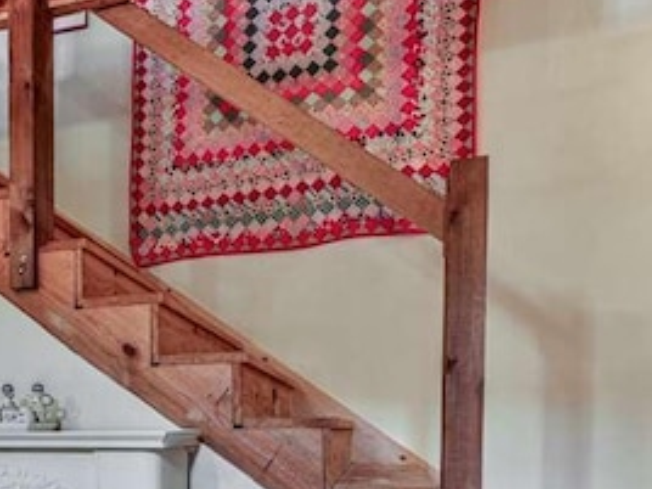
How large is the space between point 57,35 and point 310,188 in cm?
152

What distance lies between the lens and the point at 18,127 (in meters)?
2.19

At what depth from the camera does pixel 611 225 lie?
2.49 metres

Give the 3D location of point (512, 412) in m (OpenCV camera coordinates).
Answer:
(0.72, 0.68, 2.38)

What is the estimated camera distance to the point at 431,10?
109 inches

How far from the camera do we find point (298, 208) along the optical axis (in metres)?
2.70

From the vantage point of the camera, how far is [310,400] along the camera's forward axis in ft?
7.84

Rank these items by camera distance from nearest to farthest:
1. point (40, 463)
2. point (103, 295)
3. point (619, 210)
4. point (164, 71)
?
point (40, 463)
point (103, 295)
point (619, 210)
point (164, 71)

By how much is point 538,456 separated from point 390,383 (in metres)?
0.64

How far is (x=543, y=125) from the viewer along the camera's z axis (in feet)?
8.59

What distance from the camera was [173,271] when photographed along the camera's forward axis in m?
2.75

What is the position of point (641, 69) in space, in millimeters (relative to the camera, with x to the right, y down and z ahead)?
(1161, -602, 2604)

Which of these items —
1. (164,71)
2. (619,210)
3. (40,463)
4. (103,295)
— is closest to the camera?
(40,463)

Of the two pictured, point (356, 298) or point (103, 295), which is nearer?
point (103, 295)

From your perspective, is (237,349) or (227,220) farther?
(227,220)

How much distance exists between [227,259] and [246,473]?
1170mm

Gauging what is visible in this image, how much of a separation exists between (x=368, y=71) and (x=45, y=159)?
1347 mm

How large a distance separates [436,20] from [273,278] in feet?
4.00

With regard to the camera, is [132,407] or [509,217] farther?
[509,217]

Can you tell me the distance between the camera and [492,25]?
8.97 feet

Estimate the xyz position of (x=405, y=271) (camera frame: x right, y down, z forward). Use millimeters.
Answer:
(312, 143, 2585)

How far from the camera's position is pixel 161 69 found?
2960 millimetres

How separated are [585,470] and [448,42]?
1.77 meters
